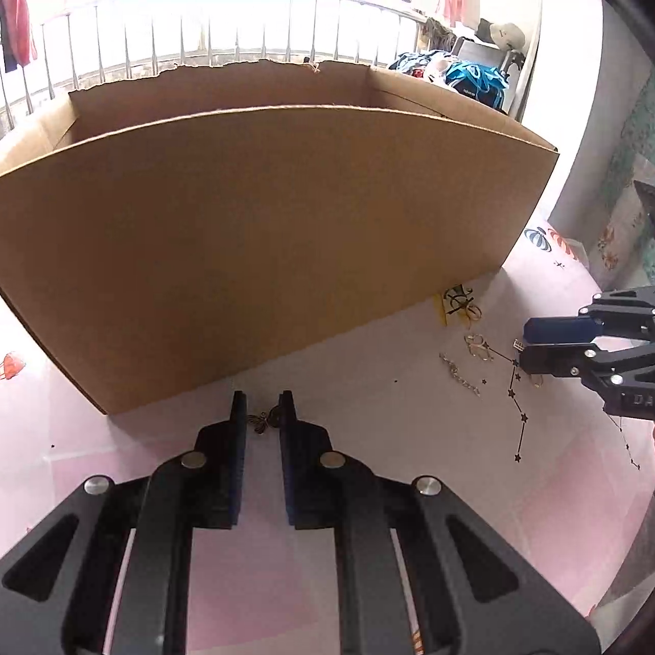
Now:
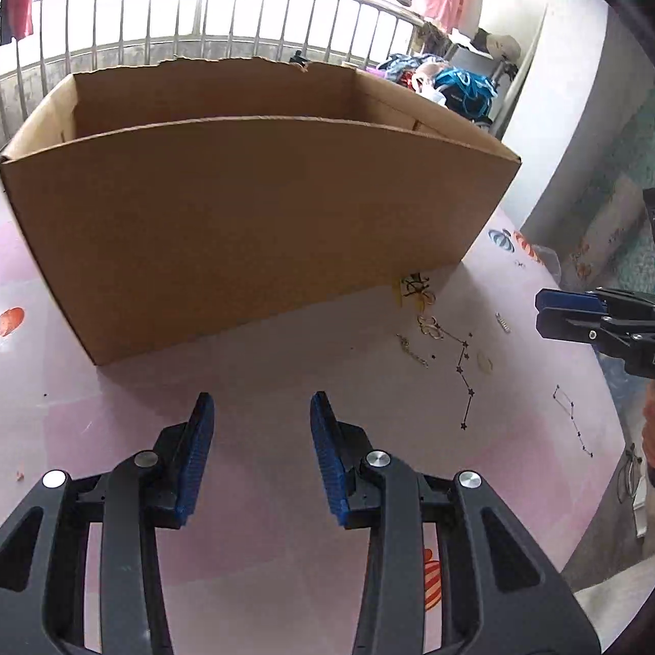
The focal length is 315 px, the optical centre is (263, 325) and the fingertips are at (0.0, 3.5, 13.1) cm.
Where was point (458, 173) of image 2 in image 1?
[492, 166]
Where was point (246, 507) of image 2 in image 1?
[275, 567]
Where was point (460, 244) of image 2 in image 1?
[500, 248]
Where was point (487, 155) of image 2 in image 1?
[522, 144]
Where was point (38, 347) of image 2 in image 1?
[43, 394]
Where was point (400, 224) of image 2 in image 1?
[434, 228]
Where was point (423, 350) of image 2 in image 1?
[473, 375]
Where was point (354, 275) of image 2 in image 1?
[393, 296]
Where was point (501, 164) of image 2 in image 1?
[538, 155]
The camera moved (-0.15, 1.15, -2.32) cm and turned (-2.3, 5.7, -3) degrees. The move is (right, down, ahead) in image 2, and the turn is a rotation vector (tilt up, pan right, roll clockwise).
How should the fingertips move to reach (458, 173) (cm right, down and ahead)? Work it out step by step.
In image 1: (492, 166)
Lens distortion: too large to triangulate
Depth by eye: about 13.4 cm
Right of the camera: about 10.8 cm
Down from the camera: about -8.4 cm
From the fingertips = (right, down, depth) - fingertips = (10.8, -8.4, 13.4) - (0.0, 3.5, 13.1) = (10.8, -11.9, 0.3) cm
Would closing now pinch that exact spot? no
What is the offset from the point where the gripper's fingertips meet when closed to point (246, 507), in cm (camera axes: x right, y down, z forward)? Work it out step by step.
In image 1: (275, 567)
Lens distortion: too large to triangulate
Depth by eye: about 11.9 cm
Right of the camera: about -0.7 cm
Down from the camera: about 7.8 cm
From the fingertips = (right, down, depth) - fingertips = (-0.7, 7.8, 11.9) - (0.0, 3.5, 13.1) = (-0.7, 4.3, -1.2) cm
Would closing now pinch that exact spot? no
